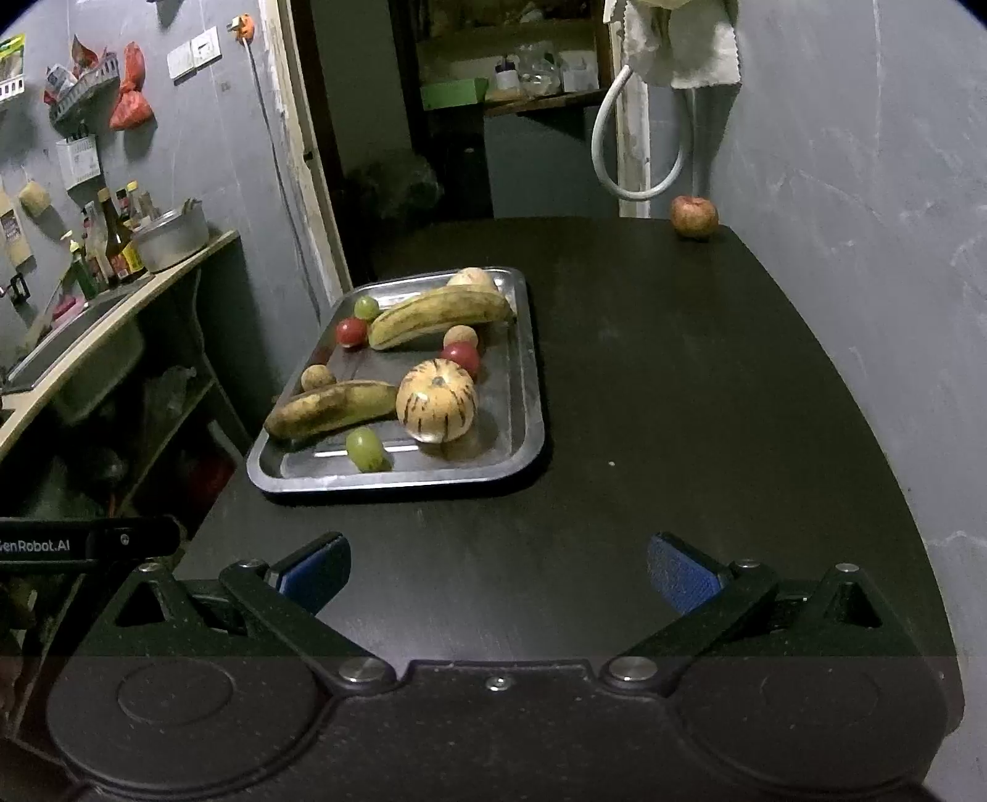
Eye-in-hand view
Taking depth into account, the tan fruit @ (437, 393) and the white hose @ (608, 182) are 65 centimetres apart.
Measured across, the tan fruit @ (437, 393) comes to 5 centimetres.
In this image, the depth of the steel tray @ (505, 438) is roughly 31 centimetres.
The z-distance from the camera to the reddish fruit @ (351, 329) is 41 centimetres.
